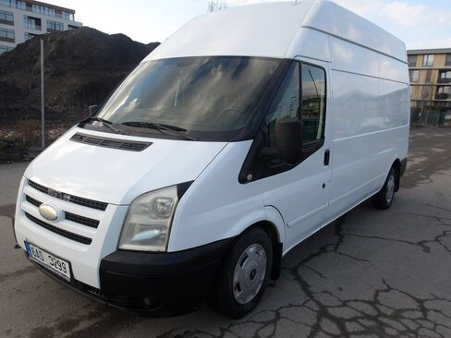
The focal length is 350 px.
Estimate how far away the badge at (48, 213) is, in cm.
216.3
